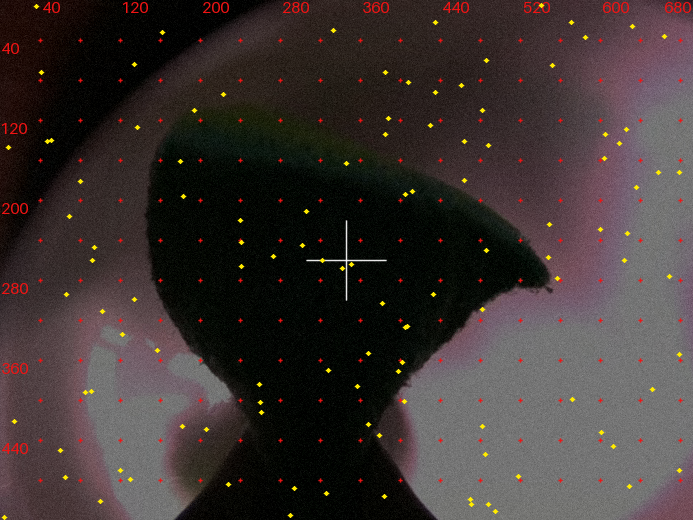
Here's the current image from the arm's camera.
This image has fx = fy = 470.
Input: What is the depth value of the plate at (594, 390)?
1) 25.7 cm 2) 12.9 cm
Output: 2
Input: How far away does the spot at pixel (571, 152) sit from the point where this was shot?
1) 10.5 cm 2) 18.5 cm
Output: 1
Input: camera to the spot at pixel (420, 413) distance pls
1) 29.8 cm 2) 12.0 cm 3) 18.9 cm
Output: 2
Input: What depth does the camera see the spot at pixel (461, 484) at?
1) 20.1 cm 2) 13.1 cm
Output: 2
